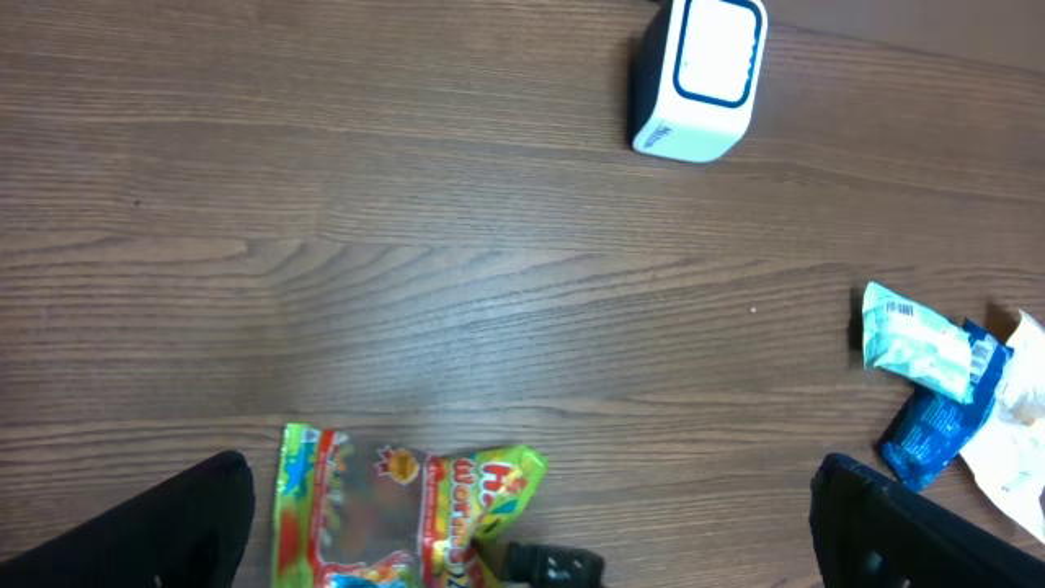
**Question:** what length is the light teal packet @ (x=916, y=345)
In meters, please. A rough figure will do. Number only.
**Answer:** 0.11

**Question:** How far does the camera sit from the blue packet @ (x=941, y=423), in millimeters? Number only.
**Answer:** 498

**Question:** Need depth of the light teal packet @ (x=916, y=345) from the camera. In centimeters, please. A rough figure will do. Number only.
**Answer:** 49

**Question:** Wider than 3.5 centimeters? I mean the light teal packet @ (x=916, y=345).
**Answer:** yes

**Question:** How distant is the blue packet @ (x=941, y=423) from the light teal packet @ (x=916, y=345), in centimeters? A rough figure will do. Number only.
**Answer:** 8

